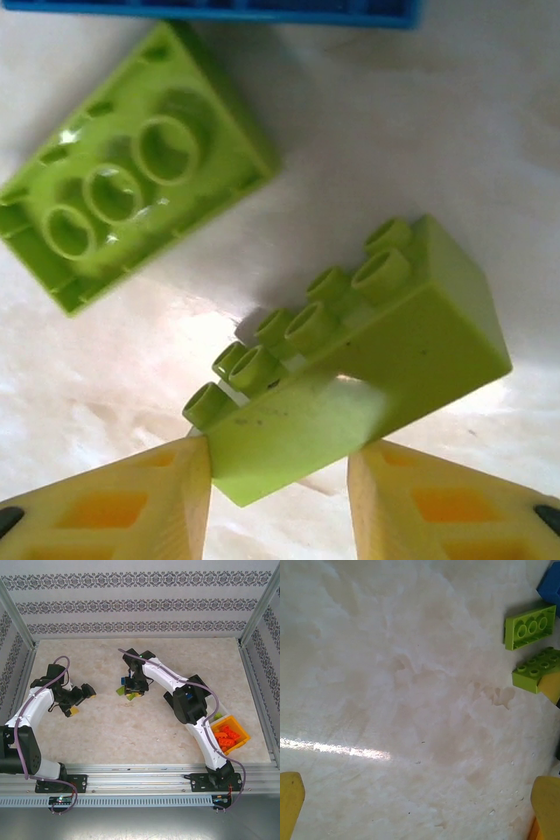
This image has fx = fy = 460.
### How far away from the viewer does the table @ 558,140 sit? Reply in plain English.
That's 7.9 centimeters.

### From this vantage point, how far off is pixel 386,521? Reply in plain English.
6.4 centimeters, roughly.

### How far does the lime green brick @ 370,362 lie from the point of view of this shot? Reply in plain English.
Looks like 7.7 centimeters.

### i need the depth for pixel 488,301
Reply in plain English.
8.5 centimeters from the camera.

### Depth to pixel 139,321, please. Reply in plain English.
It's roughly 12.3 centimeters from the lens.

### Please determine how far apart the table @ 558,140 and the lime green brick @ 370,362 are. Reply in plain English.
approx 5.1 centimeters

